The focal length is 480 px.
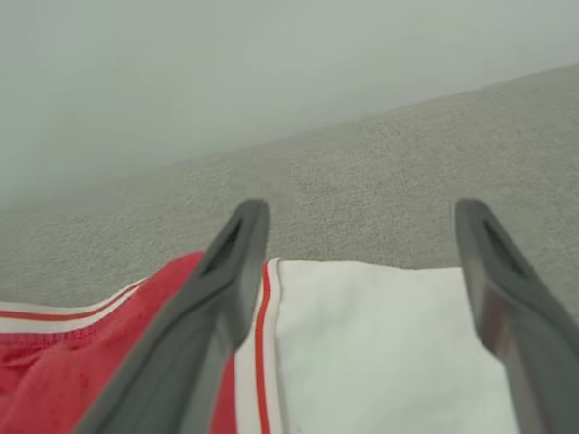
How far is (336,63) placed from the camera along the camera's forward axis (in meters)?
0.518

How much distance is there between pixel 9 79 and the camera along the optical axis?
0.551 metres

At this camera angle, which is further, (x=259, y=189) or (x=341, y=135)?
(x=341, y=135)

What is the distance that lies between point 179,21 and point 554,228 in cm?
42.9

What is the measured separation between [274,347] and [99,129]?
46.4 centimetres

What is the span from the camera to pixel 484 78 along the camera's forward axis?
0.516 meters

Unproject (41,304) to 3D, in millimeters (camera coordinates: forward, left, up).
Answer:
(298, 143, -51)

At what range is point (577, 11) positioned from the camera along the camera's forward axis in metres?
0.463

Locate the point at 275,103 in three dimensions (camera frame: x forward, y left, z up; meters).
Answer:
(0.551, 0.016, 0.133)

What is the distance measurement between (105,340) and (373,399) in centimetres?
13.4

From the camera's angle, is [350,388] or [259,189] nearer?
[350,388]

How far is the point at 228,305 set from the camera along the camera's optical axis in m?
0.086

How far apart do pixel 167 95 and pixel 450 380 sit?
472 millimetres

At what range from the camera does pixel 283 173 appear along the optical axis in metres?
0.335

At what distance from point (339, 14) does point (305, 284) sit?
0.361m

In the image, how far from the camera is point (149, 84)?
21.47 inches

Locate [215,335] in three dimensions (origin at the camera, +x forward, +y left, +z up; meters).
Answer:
(0.081, 0.012, -0.019)

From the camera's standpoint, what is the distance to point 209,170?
0.379 m

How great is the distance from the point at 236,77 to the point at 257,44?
0.046 meters

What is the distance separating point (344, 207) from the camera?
278 mm

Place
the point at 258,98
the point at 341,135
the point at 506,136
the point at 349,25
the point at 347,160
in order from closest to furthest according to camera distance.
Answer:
the point at 506,136, the point at 347,160, the point at 341,135, the point at 349,25, the point at 258,98

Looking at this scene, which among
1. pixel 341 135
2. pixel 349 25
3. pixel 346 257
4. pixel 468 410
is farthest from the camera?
pixel 349 25

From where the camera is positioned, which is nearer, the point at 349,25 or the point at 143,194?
the point at 143,194
